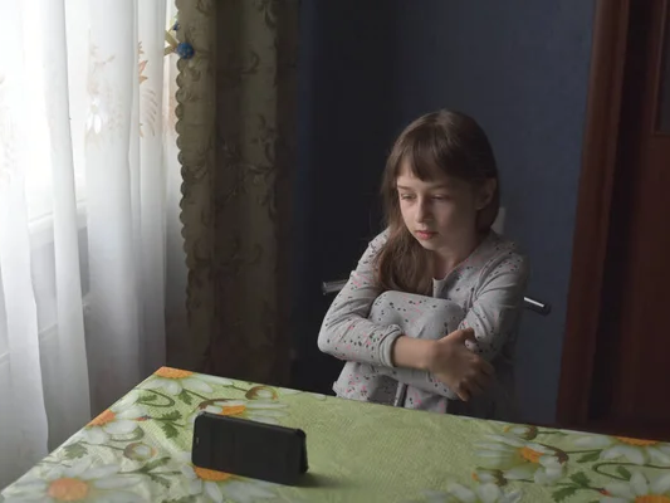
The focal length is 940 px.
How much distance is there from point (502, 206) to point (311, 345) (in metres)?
0.72

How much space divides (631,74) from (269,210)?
1139mm

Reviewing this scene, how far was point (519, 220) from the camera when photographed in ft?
9.06

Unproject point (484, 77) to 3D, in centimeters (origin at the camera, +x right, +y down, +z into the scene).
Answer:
(43, -50, 271)

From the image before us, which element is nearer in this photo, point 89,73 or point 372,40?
point 89,73

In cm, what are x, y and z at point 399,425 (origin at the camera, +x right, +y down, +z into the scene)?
(8, 23, 124)

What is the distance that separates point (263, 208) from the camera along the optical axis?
7.57 feet

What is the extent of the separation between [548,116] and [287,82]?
0.80 meters

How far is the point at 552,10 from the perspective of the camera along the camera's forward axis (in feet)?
8.59

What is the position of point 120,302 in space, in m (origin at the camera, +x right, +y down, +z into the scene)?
(-0.43, 0.10, 1.87)

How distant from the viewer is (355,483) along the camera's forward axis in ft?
3.57

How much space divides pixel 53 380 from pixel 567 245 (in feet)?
5.20

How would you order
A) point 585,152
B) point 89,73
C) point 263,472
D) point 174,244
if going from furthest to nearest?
point 585,152 > point 174,244 > point 89,73 > point 263,472

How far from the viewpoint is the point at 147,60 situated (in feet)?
6.38

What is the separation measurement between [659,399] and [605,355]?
215mm

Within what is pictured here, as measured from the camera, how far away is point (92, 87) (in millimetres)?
1755

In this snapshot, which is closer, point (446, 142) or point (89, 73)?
point (446, 142)

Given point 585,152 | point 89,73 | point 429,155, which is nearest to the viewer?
point 429,155

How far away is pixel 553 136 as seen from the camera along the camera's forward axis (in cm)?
270

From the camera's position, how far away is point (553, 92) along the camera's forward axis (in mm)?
2670

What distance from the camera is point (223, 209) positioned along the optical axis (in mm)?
2280

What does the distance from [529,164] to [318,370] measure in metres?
0.90

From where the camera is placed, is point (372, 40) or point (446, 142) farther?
point (372, 40)
